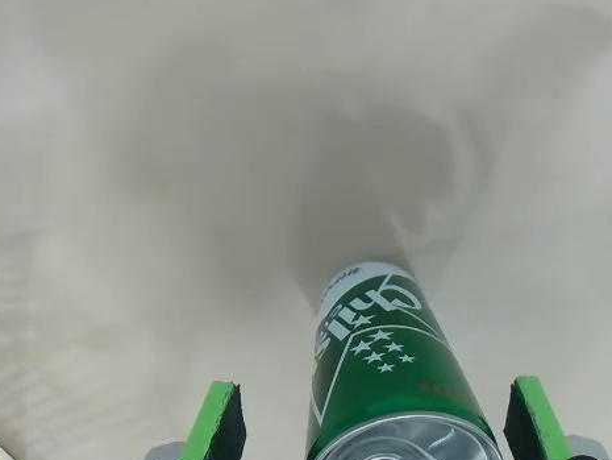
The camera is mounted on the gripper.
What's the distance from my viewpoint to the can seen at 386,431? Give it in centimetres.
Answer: It's about 9.9cm away.
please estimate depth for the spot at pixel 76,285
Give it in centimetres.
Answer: Somewhere near 23.9cm.
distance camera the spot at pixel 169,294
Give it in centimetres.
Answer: Close to 23.7cm.
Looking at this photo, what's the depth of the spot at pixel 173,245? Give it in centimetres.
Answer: 23.1cm.
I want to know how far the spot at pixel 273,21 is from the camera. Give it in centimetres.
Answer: The camera is 20.7cm from the spot at pixel 273,21.
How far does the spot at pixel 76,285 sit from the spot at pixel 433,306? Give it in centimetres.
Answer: I get 18.9cm.
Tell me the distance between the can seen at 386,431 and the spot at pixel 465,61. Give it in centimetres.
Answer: It comes to 17.2cm.
